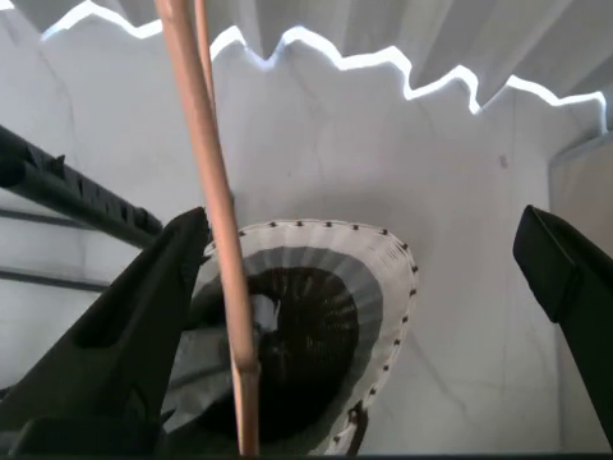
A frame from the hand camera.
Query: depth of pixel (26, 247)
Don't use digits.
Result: One hundred three centimetres.
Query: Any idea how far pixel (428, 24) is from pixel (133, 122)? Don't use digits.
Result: Seventy-seven centimetres.
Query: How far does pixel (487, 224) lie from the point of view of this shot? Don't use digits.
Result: One hundred six centimetres.
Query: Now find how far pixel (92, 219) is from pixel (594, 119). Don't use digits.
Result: One hundred twenty-eight centimetres.
